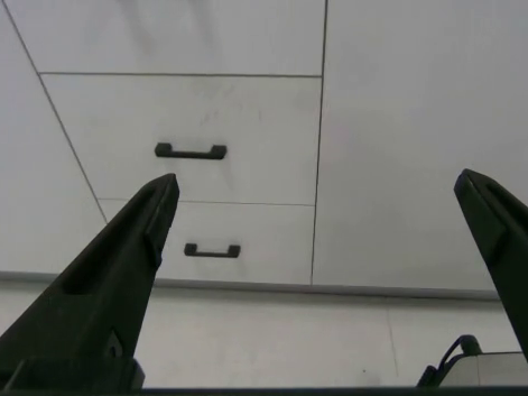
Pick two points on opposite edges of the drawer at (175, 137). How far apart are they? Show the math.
Real span ≈ 36.2 cm
Edges: (68, 134), (317, 141)
Apparent span = √((317 − 68)² + (141 − 134)²) = 249 px
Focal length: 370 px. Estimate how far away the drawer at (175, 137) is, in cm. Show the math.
Depth = focal length × real span / apparent span = 370 × 36.2 / 249 = 53.8 cm
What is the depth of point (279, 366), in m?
0.72
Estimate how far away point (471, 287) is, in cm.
71.4
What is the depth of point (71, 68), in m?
0.47
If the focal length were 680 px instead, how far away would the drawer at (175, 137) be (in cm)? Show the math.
Depth = focal length × real span / apparent span = 680 × 36.2 / 249 = 98.9 cm
